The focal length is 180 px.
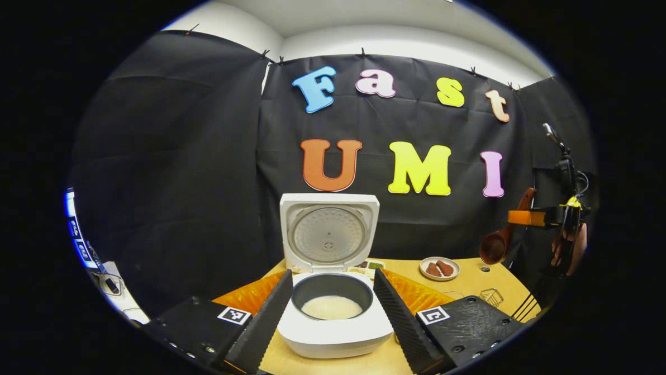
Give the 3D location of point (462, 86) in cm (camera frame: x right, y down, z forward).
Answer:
(76.1, -70.0, 68.7)

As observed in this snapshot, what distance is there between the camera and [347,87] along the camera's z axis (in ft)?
2.784

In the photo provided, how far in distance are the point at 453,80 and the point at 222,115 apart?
4.215 feet

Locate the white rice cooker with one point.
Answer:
(333, 331)

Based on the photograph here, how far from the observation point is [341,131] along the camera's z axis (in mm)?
871

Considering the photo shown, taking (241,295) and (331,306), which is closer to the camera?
(241,295)

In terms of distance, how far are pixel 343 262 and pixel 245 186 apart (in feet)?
2.178

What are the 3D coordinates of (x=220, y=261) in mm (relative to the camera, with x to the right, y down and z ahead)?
(-551, 400, 669)

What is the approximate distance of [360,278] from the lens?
1.352 feet

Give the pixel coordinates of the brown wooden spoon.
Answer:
(495, 246)

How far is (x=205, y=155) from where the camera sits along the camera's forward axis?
62.1 cm

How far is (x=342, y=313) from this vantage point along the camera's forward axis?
1.126 ft

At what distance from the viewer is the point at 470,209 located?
735 millimetres

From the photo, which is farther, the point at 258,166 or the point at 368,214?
the point at 258,166

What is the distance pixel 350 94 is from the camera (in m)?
0.851

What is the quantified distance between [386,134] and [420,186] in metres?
0.345

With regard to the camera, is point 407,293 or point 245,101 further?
point 245,101

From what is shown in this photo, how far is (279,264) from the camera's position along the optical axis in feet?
2.206

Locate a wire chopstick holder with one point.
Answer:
(490, 297)

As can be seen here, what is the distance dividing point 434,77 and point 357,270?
4.020 ft
